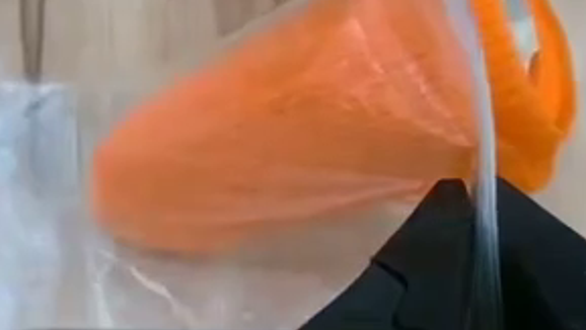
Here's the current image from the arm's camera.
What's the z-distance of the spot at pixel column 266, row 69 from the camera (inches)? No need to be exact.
I'd estimate 5 inches.
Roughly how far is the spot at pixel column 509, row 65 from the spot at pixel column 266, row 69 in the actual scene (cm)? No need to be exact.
roughly 5 centimeters
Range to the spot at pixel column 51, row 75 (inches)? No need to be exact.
Roughly 8 inches.
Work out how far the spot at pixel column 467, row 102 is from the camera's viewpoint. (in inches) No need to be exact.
That's 4 inches.
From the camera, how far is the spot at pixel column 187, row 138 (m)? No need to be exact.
0.15 meters.
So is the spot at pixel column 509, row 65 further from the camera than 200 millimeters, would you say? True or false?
False
